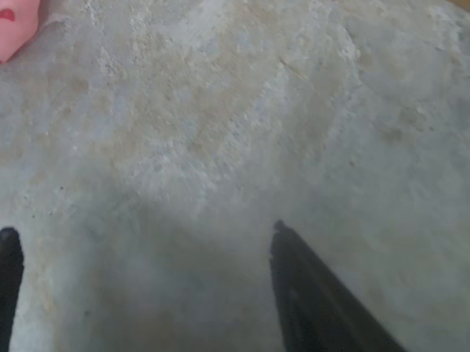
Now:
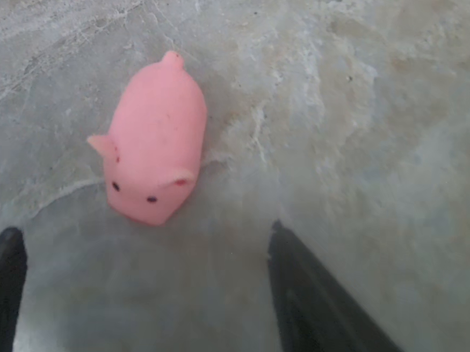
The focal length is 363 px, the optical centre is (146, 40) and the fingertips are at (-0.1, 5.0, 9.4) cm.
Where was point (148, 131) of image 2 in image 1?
out of view
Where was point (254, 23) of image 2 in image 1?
out of view
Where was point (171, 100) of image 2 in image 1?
out of view
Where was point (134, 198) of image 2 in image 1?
out of view
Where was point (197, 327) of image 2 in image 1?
[31, 134]
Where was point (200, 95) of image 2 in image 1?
out of view
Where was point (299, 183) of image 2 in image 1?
[117, 31]
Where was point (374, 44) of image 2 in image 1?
out of view
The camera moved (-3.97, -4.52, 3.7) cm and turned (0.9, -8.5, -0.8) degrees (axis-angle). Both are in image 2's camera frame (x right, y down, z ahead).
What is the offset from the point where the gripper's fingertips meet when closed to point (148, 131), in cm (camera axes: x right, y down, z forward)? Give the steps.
In image 1: out of view, so can't triangulate
Depth by eye ≈ 10.9 cm
Right of the camera = (x - centre x) · depth / focal length = (148 - 146) · 10.9 / 363 = 0.1 cm
Down from the camera = (y - centre y) · depth / focal length = (131 - 40) · 10.9 / 363 = 2.7 cm
From the fingertips = (right, down, depth) - fingertips = (0.1, 2.7, 10.9) - (-0.1, 5.0, 9.4) = (0.2, -2.3, 1.5) cm
Between the fingers? no
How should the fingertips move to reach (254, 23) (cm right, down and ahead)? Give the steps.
In image 1: out of view, so can't triangulate
Depth by eye ≈ 14.4 cm
Right of the camera = (x - centre x) · depth / focal length = (254 - 146) · 14.4 / 363 = 4.3 cm
Down from the camera = (y - centre y) · depth / focal length = (23 - 40) · 14.4 / 363 = -0.7 cm
From the fingertips = (right, down, depth) - fingertips = (4.3, -0.7, 14.4) - (-0.1, 5.0, 9.4) = (4.4, -5.7, 5.0) cm
Between the fingers? no
